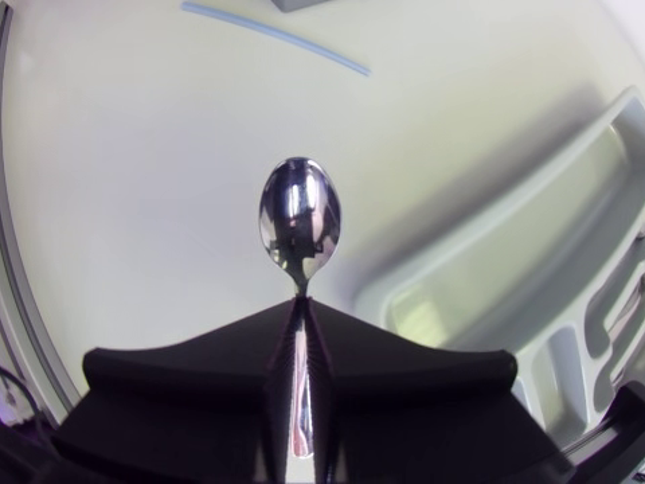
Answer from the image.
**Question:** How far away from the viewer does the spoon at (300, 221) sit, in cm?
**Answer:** Approximately 10.2cm.

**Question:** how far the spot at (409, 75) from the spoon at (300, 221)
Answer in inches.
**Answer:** My estimate is 6.3in.

